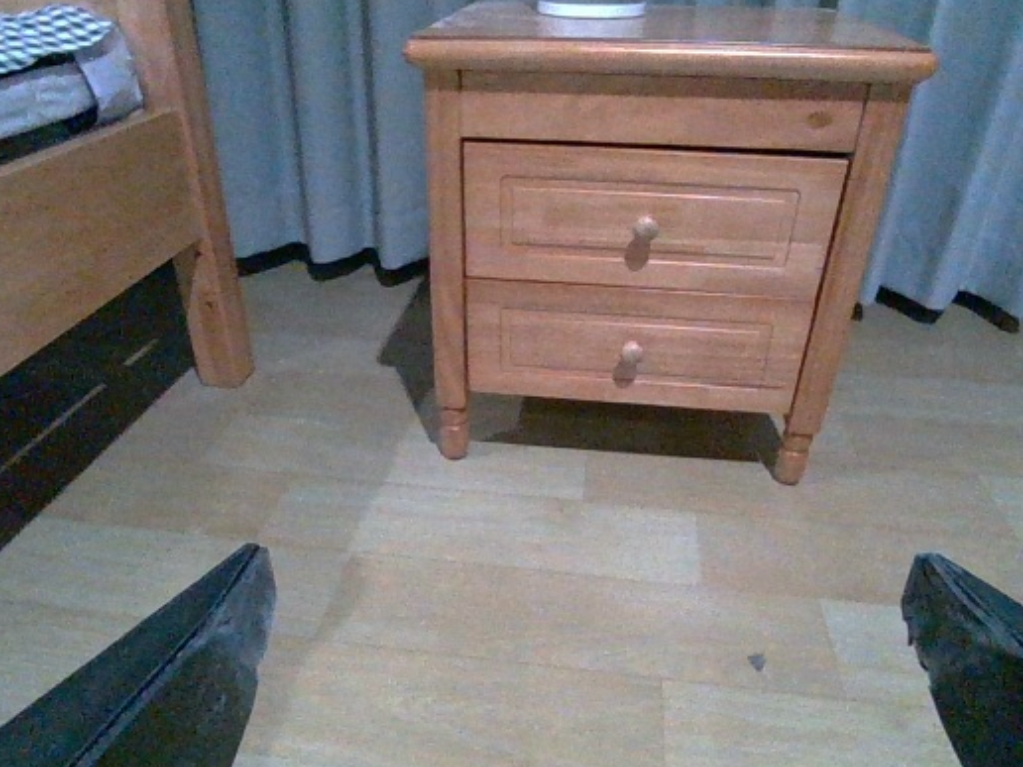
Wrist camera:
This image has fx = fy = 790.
the nightstand at (659,185) depth (from camera) = 76 centimeters
the drawer at (710,222) measured width = 14 centimeters
the drawer at (710,222) length estimate = 36 centimeters
dist the drawer at (710,222) to the nightstand at (659,185) = 6 centimeters
